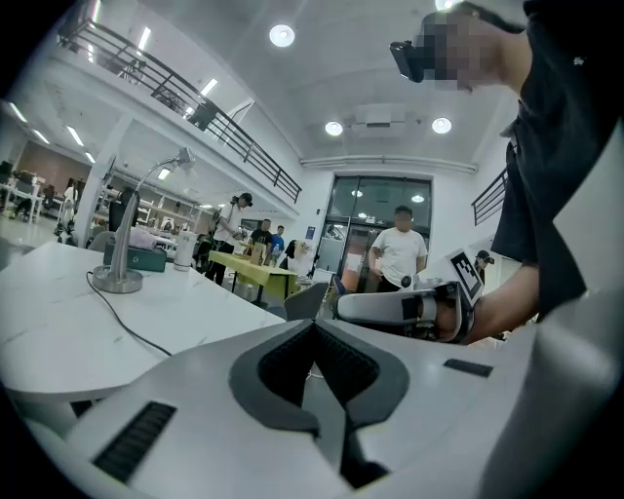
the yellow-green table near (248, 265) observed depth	153.5cm
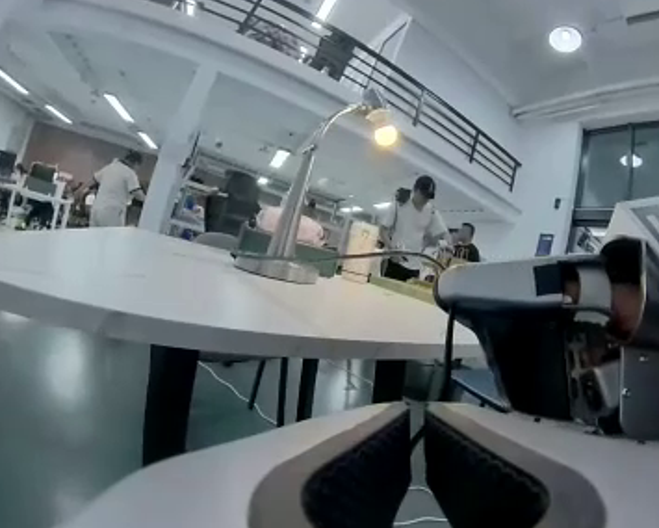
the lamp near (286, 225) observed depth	51.6cm
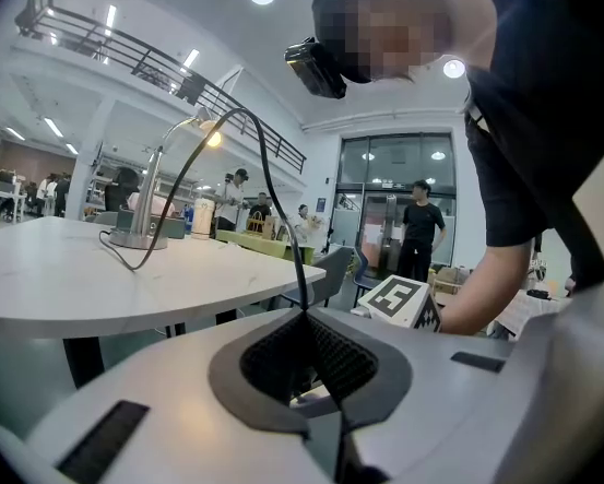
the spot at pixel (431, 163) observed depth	358.5cm
